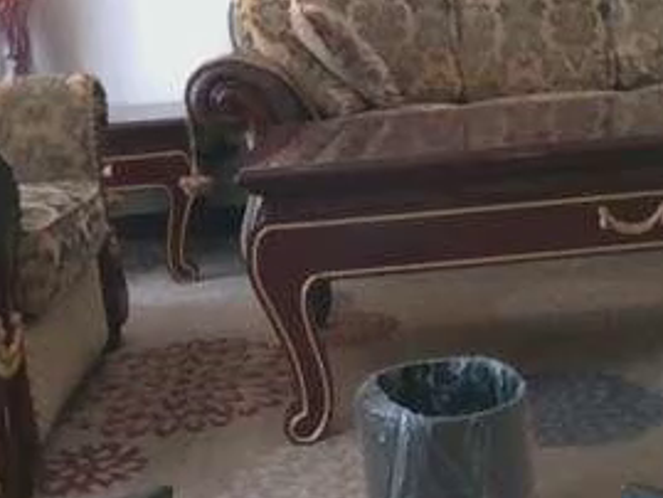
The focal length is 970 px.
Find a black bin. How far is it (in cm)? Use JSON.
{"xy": [447, 440], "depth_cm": 117.5}
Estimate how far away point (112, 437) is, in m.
1.870
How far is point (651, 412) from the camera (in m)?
1.772
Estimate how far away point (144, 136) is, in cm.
286.4
